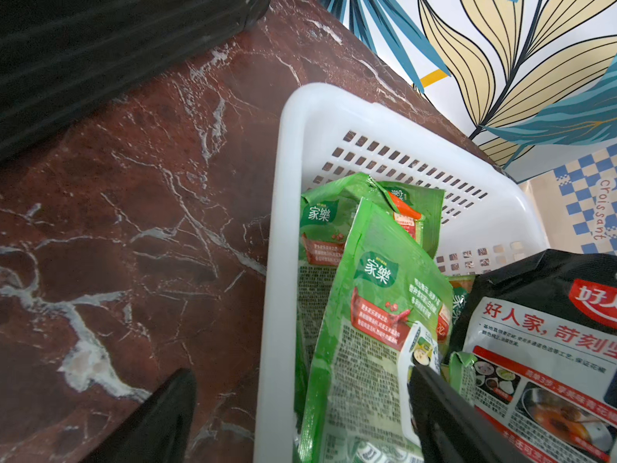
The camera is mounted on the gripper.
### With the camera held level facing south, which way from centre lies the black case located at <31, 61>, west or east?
east

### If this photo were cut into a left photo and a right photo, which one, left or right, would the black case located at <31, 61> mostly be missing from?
right

